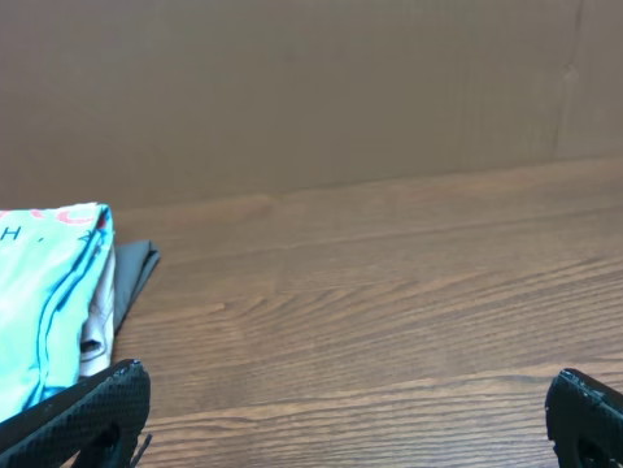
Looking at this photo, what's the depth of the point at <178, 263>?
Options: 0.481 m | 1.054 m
0.481 m
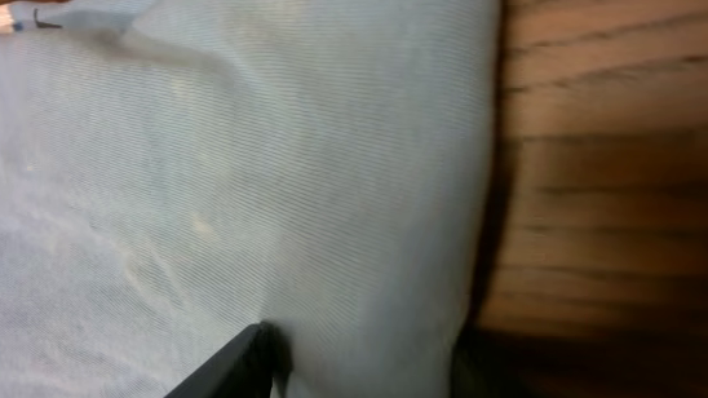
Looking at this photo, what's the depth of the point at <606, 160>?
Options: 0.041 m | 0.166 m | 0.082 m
0.082 m
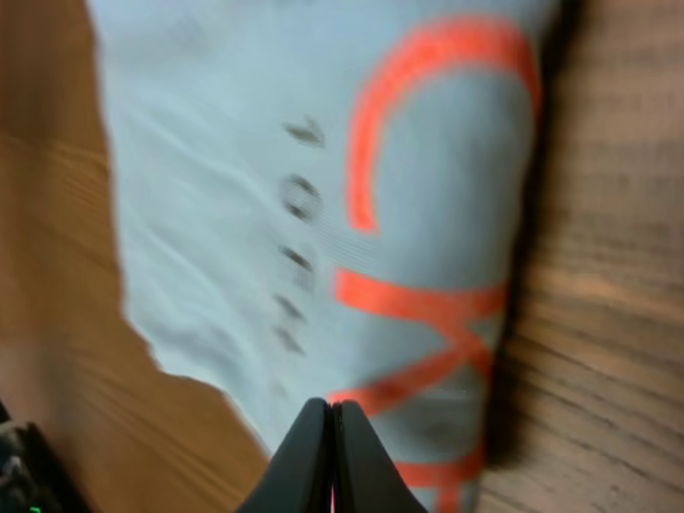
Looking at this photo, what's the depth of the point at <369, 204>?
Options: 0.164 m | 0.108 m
0.108 m
